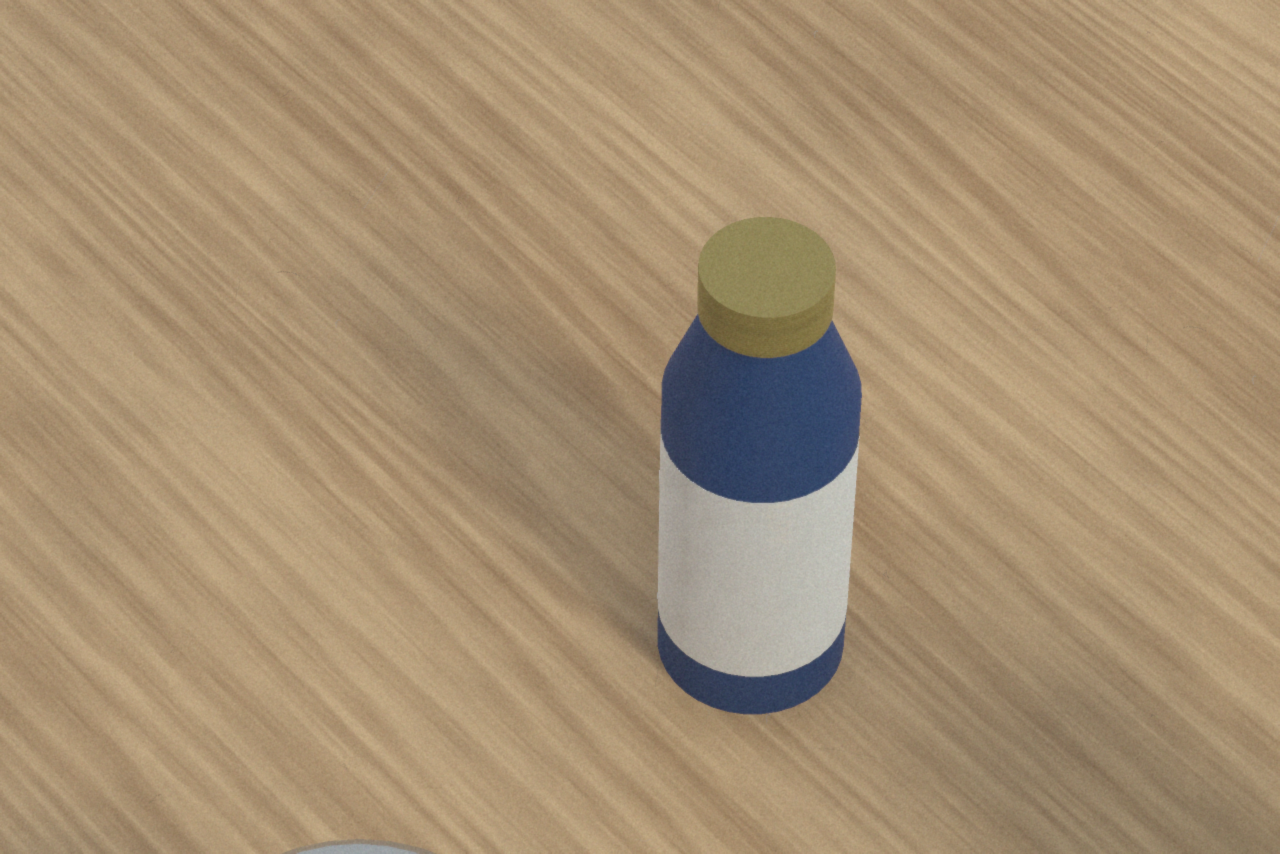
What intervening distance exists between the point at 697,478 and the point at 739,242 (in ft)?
0.188

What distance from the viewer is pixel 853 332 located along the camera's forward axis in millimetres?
1062

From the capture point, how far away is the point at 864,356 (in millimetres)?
1057

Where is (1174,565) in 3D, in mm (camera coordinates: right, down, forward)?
(131, 34, 1013)

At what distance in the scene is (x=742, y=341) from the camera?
0.894 metres

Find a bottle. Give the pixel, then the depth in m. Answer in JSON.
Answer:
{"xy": [757, 475], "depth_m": 0.915}

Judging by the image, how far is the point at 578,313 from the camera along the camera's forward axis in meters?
1.066

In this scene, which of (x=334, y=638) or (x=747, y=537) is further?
(x=334, y=638)

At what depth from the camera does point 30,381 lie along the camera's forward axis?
1.049 meters

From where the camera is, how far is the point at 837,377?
913mm

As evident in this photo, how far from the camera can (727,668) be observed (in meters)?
0.969

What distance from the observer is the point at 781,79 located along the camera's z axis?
1123 millimetres

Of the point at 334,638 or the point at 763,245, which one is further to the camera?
the point at 334,638

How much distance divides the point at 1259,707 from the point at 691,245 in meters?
0.202

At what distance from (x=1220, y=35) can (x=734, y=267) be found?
286 millimetres

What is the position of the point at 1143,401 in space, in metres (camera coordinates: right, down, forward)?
(0.128, -0.006, 1.047)

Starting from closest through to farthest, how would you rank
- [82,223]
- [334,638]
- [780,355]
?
[780,355] → [334,638] → [82,223]

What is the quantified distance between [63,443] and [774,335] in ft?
0.746
